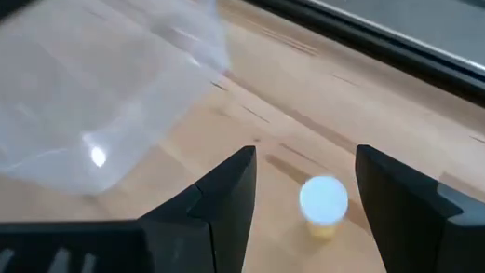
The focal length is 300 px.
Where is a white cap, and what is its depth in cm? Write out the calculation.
Location: (324, 195)
Opposite edges: (323, 176), (323, 225)
Size in the image = 225 - 176 = 49 px
Actual size ≈ 2.5 cm
Distance from the camera = focal length · actual size / size in the image = 300 · 2.5 / 49 = 15.3 cm
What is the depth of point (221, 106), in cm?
26.8
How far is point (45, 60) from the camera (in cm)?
32.7
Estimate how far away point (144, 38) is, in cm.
32.8
